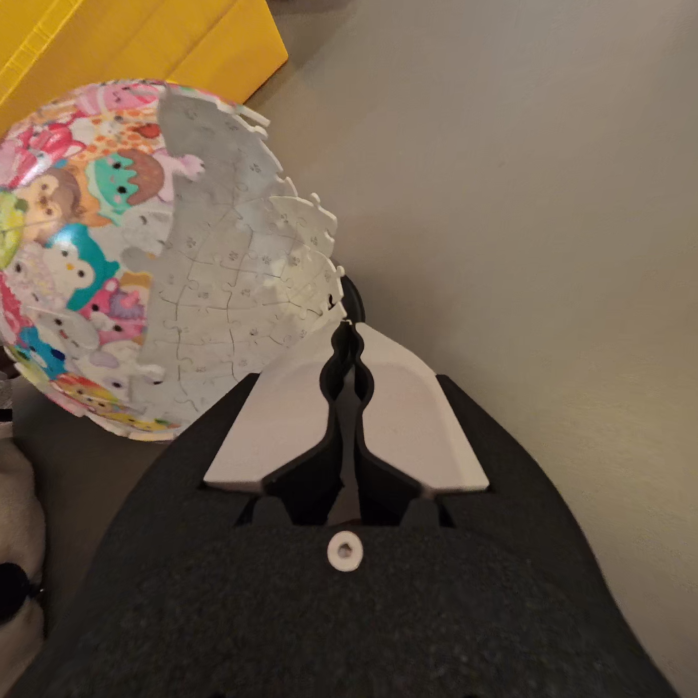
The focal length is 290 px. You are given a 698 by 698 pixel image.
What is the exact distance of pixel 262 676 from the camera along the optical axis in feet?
0.122

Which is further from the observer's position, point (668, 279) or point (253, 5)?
point (253, 5)

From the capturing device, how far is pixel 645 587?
0.105 m

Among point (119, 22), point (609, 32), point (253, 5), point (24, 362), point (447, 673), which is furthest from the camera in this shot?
point (253, 5)

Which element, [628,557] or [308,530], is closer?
[308,530]

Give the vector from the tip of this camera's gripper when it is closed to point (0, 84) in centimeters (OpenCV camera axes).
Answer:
(-36.5, -26.7, 16.4)

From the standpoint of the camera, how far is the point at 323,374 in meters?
0.094

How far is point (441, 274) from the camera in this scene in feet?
0.528

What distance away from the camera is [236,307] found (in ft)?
0.290

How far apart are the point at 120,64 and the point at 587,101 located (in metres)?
0.298

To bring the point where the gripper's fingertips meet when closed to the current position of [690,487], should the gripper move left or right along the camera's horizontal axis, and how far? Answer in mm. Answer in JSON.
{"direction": "right", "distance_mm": 125}

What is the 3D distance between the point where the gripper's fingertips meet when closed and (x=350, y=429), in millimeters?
57

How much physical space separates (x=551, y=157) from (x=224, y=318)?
0.181 m

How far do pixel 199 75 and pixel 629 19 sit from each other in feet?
0.922

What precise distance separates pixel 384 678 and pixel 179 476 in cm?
5.2

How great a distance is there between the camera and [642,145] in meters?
0.138

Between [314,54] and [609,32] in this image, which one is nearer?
[609,32]

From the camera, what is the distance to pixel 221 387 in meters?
0.092

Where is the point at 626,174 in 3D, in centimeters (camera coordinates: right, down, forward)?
(13.0, -8.2, 13.8)

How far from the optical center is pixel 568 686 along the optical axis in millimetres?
37

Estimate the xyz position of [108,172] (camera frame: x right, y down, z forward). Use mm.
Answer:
(-51, -37, 62)

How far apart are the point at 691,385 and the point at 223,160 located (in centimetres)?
18.3

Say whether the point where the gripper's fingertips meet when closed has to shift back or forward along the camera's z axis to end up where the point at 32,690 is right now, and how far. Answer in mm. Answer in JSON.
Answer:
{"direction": "back", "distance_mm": 104}

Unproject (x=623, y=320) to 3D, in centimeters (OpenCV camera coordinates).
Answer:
(11.8, -1.2, 12.5)

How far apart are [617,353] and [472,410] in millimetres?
91

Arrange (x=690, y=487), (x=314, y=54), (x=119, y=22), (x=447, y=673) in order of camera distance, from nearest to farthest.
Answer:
1. (x=447, y=673)
2. (x=690, y=487)
3. (x=119, y=22)
4. (x=314, y=54)

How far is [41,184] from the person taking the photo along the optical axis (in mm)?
62
